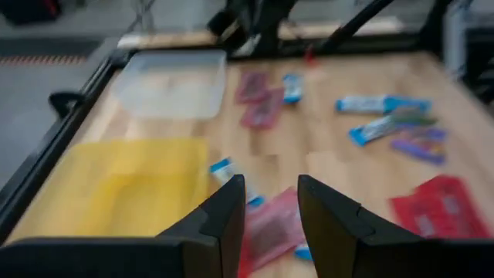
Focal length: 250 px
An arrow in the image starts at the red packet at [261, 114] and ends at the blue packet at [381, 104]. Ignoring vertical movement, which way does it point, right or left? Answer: Right
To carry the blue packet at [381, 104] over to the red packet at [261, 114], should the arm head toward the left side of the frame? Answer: Yes
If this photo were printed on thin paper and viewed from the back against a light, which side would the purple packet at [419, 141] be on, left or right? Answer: Left
